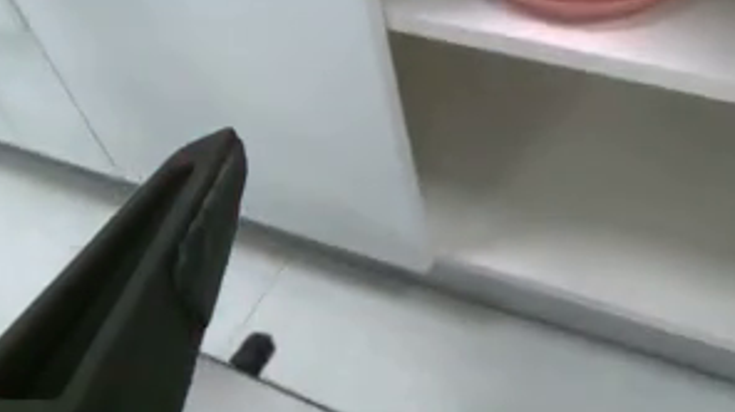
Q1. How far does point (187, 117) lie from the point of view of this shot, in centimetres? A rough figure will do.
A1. roughly 77cm

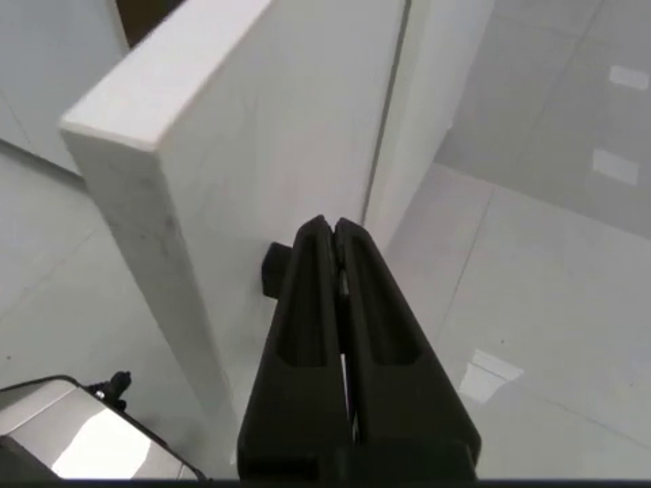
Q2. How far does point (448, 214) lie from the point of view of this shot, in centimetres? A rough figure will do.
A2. roughly 104cm

